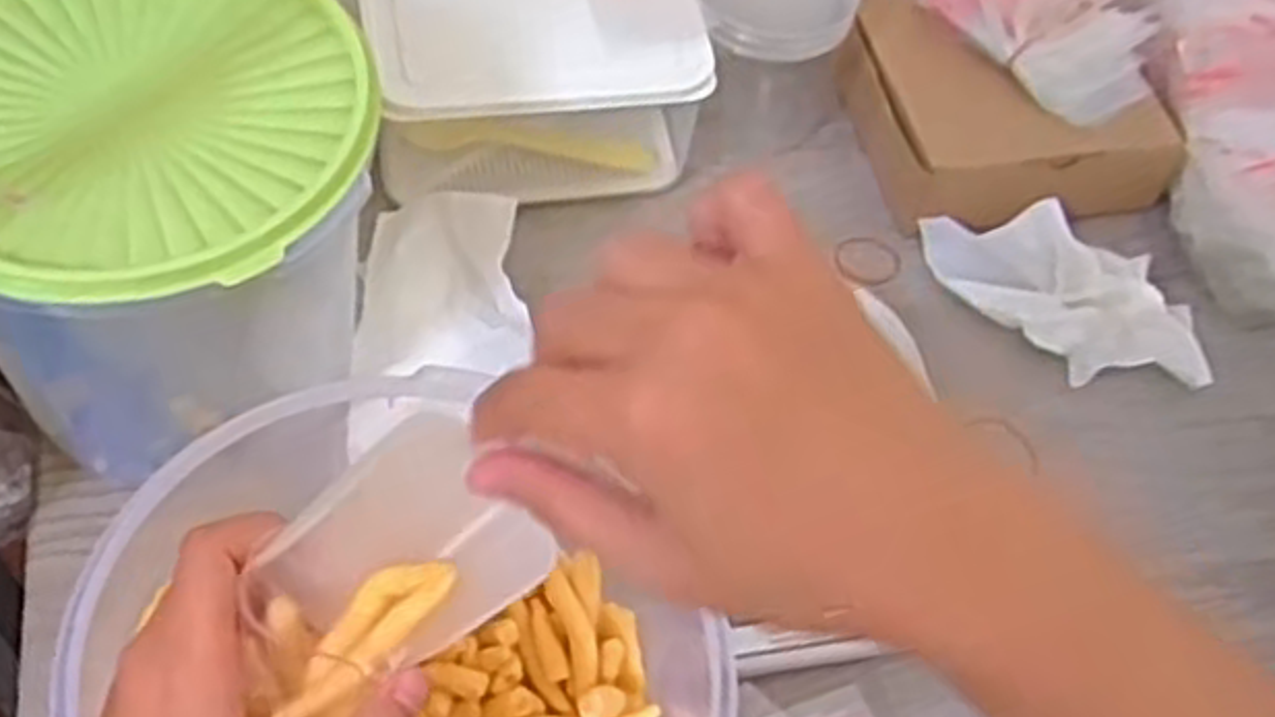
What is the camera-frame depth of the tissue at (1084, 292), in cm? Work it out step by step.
Opposite edges: (919, 222), (1213, 382)
Physical span across the view ≈ 18.1 cm
Span in the image = sqrt((1213 - 919)^2 + (382 - 222)^2) = 335 px
Focal length ≈ 1280 px
Distance = focal length * physical span / span in the image = 1280 * 18.1 / 335 = 69.2 cm
